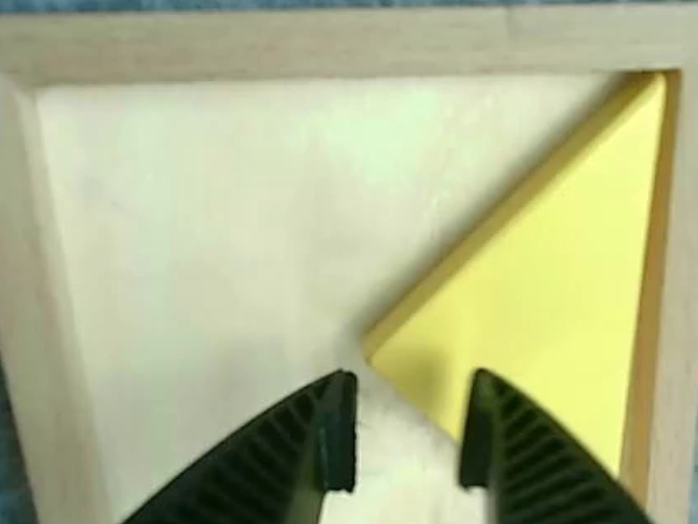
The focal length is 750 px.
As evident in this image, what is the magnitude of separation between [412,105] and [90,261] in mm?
59

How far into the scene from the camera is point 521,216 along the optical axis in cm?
12.3

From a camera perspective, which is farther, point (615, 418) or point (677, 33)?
point (615, 418)

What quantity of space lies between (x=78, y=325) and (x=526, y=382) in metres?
0.077

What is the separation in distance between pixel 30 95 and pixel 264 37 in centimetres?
3.6

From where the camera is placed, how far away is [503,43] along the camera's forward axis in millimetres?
116

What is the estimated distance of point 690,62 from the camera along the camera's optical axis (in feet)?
0.390

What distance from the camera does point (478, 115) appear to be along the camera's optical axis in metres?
0.125

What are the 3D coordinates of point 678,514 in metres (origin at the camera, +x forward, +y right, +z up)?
(0.147, 0.066, -0.051)

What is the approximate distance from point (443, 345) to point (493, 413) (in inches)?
0.94

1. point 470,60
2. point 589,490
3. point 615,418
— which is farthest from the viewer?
point 615,418

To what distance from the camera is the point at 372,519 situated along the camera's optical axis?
0.479 ft

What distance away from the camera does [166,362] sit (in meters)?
0.133

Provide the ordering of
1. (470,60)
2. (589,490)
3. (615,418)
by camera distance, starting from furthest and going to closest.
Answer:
(615,418), (470,60), (589,490)

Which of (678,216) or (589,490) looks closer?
(589,490)

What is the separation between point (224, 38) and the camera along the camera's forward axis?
0.114 metres

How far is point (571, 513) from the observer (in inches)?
3.44

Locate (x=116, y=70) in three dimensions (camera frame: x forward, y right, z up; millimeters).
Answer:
(115, -34, 29)

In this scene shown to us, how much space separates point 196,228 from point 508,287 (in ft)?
0.175

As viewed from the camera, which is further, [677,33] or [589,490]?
[677,33]

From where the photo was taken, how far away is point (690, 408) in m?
0.140

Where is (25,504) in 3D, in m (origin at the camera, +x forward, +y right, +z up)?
(0.140, -0.058, -0.044)

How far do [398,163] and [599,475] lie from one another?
0.196 feet
